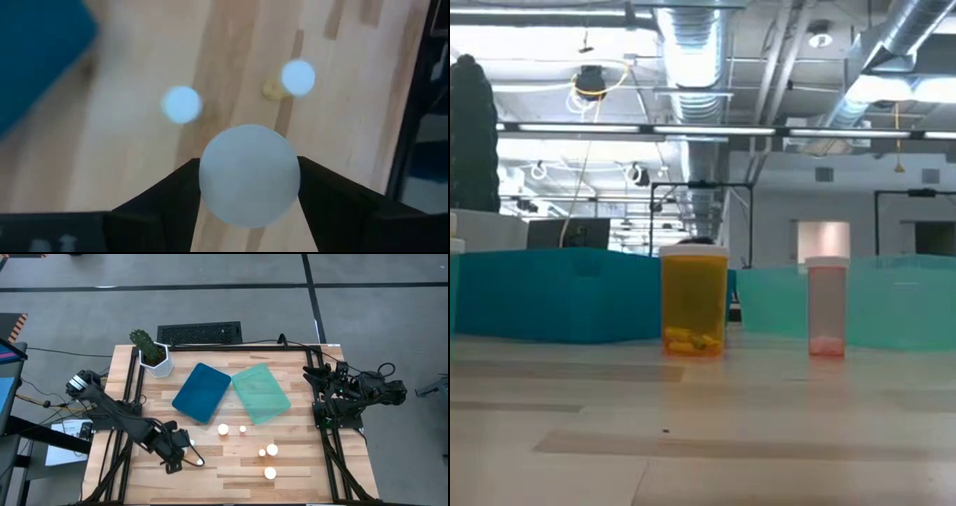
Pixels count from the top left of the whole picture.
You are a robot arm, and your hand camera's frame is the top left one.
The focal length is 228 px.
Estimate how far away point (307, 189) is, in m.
0.09
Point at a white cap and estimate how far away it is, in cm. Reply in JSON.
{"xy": [250, 174], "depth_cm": 9.5}
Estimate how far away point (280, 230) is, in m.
0.23
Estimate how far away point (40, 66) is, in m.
0.17
